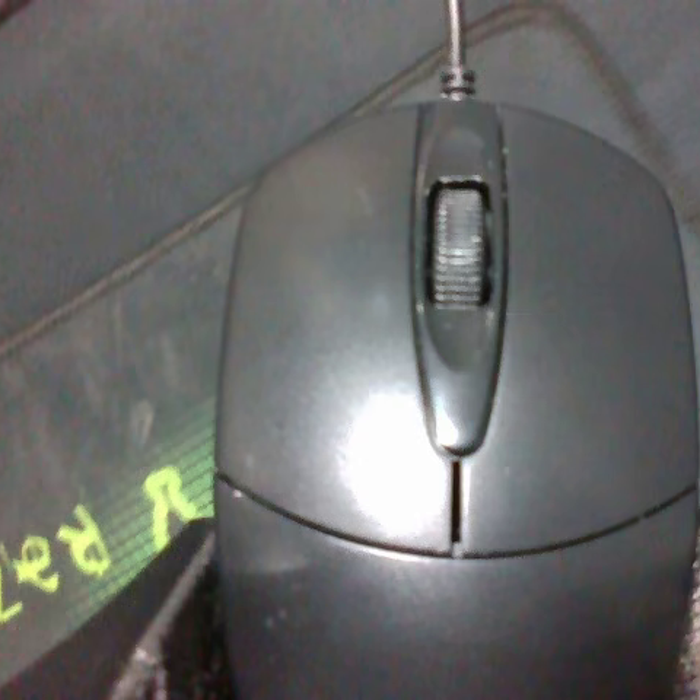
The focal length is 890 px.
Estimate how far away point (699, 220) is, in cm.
22.8
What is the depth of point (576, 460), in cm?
8.5
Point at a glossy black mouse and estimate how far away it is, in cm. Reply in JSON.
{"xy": [455, 495], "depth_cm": 8.3}
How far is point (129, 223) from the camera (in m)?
0.25
